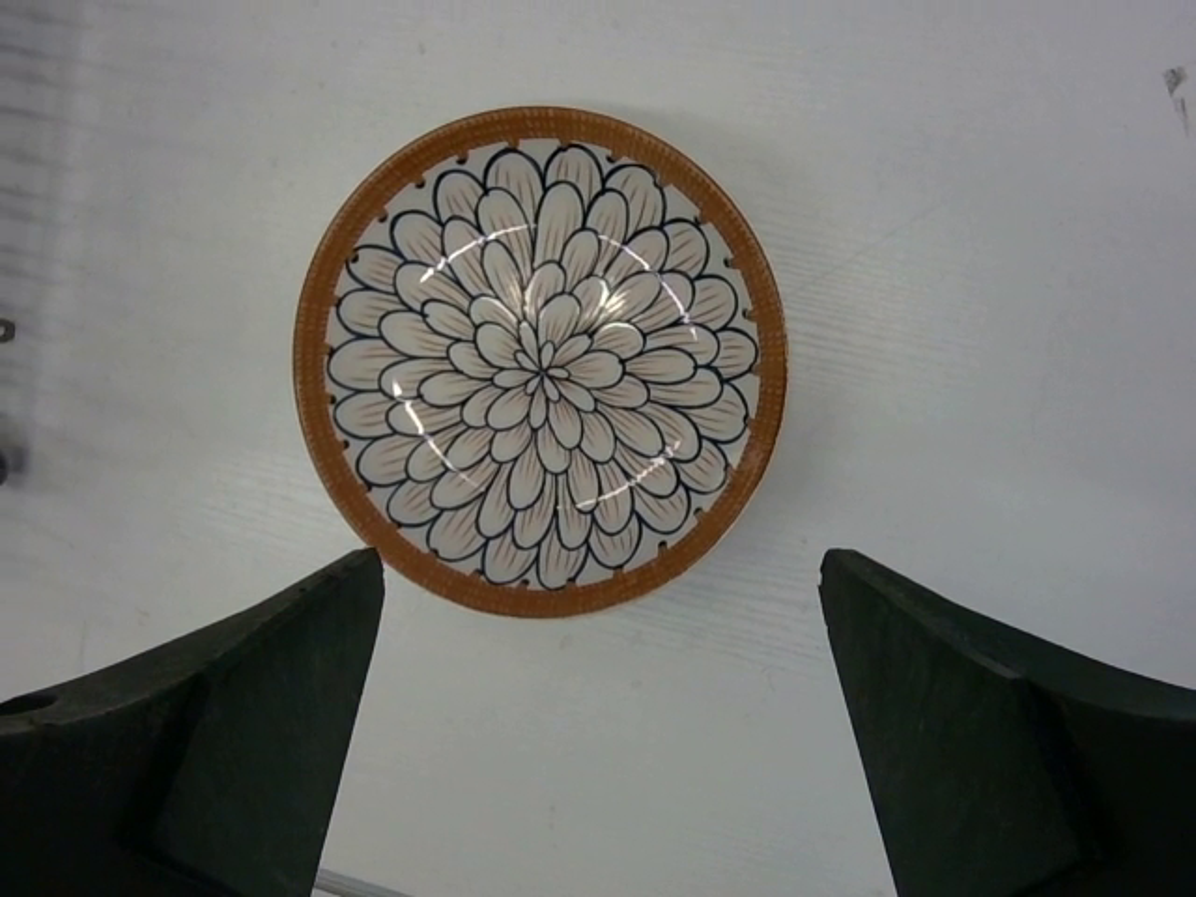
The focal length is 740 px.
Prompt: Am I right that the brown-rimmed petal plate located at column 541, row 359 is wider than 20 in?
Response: No.

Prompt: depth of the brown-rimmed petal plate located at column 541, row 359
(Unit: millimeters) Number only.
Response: 314

